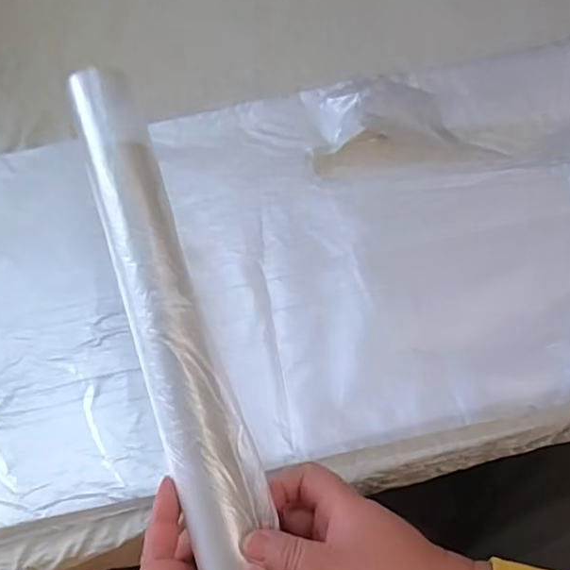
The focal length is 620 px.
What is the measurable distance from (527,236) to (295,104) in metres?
0.215

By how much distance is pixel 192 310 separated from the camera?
35.9cm

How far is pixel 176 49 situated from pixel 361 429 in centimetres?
37.5

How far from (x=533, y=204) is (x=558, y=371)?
0.137 meters

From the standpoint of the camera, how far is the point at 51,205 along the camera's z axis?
504 mm

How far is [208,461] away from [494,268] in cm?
26.3

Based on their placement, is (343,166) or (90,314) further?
(343,166)

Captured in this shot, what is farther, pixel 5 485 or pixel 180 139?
pixel 180 139

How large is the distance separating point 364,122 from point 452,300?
0.529 ft

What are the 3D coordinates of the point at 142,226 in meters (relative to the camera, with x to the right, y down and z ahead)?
(-0.081, -0.028, 0.367)

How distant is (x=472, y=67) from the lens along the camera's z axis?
22.11 inches

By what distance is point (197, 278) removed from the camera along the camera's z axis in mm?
471

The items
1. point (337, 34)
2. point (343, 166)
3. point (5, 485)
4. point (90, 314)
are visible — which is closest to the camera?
point (5, 485)

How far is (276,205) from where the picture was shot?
504 mm

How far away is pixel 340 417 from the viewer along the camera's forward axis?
411 mm

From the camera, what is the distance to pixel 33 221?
19.59 inches

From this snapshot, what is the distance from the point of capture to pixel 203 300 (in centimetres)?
46.3

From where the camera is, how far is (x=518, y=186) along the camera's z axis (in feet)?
1.631

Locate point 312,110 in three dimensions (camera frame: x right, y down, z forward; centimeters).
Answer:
(2.3, -13.2, 54.1)

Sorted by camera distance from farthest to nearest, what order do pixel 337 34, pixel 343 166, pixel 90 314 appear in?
pixel 337 34, pixel 343 166, pixel 90 314

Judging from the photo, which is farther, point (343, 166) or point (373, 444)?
point (343, 166)

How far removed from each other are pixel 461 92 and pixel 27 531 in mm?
475

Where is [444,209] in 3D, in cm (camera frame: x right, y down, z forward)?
(12.2, -5.2, 49.3)
